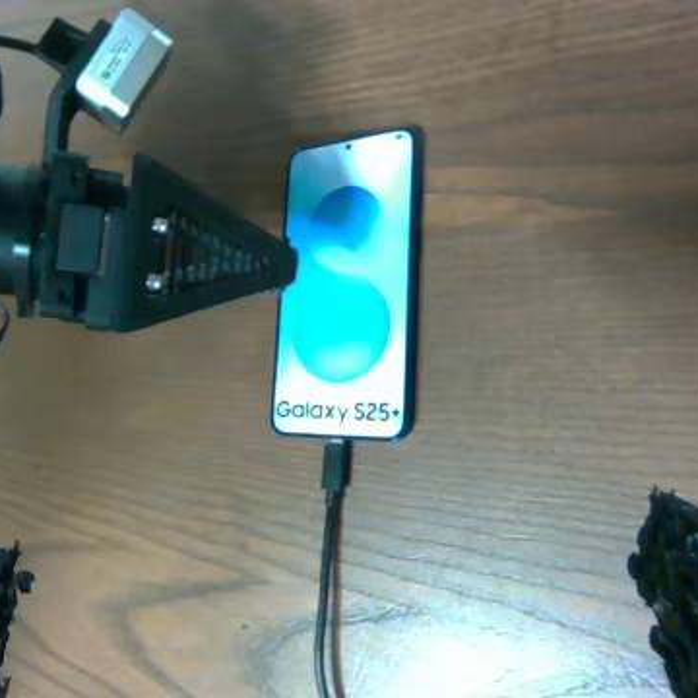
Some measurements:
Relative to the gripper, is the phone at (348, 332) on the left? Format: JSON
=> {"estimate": false}
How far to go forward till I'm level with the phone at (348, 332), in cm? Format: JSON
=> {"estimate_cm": 21.9}
